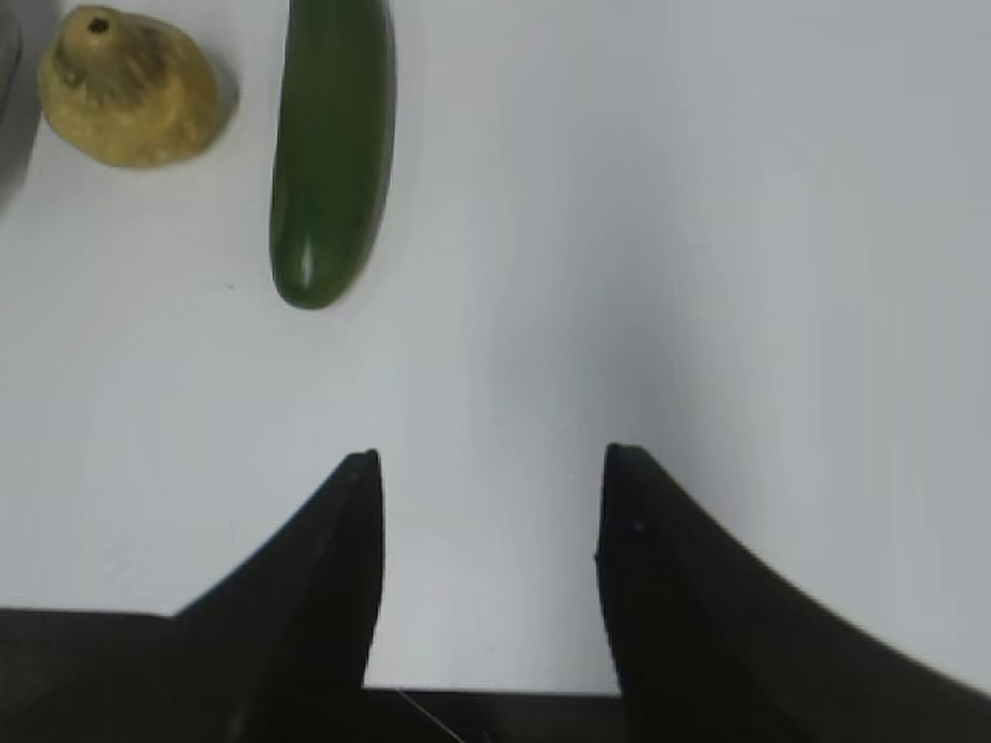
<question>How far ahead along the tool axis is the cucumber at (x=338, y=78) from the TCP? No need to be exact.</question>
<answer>Only counting the approach direction, the cucumber at (x=338, y=78) is forward of the fingertip plane by 259 mm.</answer>
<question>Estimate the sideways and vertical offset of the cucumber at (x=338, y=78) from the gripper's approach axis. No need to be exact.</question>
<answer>The sideways and vertical offset from the gripper's axis to the cucumber at (x=338, y=78) is 63 mm to the left and 40 mm up.</answer>
